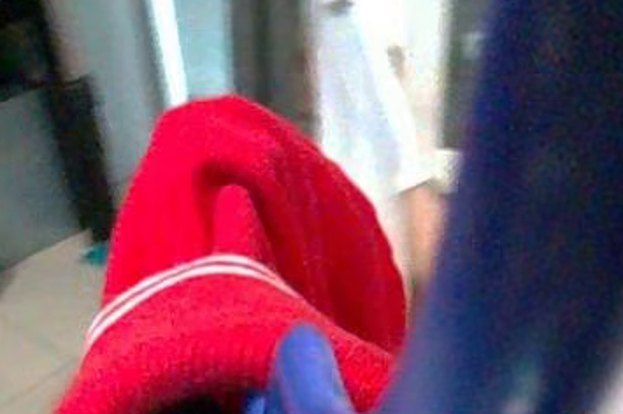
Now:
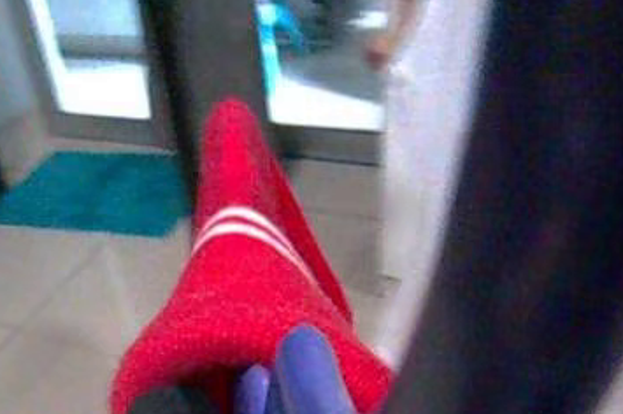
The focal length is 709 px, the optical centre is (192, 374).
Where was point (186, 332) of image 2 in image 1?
moved
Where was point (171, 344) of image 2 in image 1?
moved
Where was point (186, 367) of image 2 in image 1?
moved
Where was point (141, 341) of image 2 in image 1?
moved
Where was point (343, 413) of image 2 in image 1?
on the gripper
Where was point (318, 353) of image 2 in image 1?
on the gripper
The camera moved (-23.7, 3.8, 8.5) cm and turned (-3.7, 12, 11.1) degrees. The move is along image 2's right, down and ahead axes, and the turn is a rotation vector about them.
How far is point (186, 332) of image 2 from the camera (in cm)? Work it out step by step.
Match in image 1: it moved, so can't triangulate
Estimated depth: about 8.8 cm
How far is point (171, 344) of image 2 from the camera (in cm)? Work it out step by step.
Match in image 1: it moved, so can't triangulate
Estimated depth: about 8.9 cm
